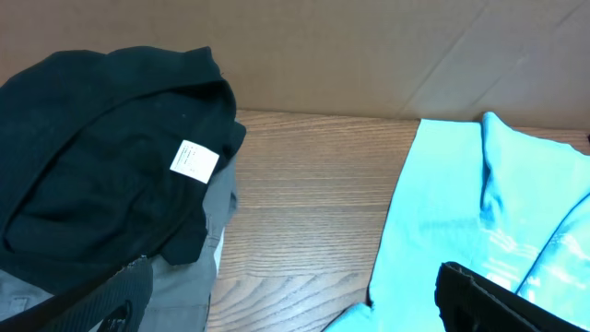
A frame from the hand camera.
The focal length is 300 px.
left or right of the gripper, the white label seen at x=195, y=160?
Left
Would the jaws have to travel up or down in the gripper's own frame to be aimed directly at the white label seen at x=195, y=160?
Down
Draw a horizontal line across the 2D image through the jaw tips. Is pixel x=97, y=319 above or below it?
Below
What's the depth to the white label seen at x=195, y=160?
23.5 centimetres
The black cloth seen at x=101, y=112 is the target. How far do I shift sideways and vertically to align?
16.4 centimetres left; 0.3 centimetres up
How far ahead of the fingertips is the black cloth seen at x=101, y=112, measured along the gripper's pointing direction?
17.5 centimetres
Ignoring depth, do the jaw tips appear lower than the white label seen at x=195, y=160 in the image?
Yes
